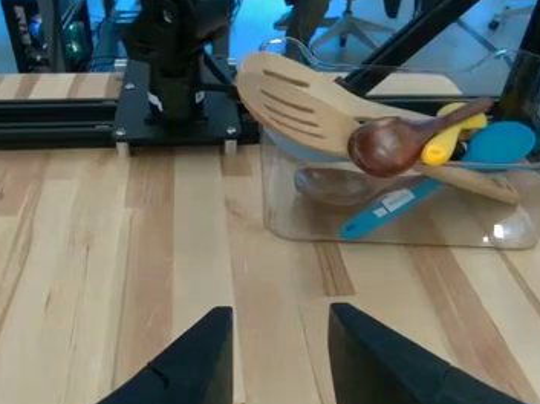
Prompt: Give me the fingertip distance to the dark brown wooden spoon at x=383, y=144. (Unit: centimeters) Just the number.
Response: 23.8

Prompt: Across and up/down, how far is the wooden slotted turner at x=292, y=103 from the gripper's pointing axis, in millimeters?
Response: right 23, then up 30

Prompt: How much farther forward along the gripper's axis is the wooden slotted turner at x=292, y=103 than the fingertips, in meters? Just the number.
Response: 0.235

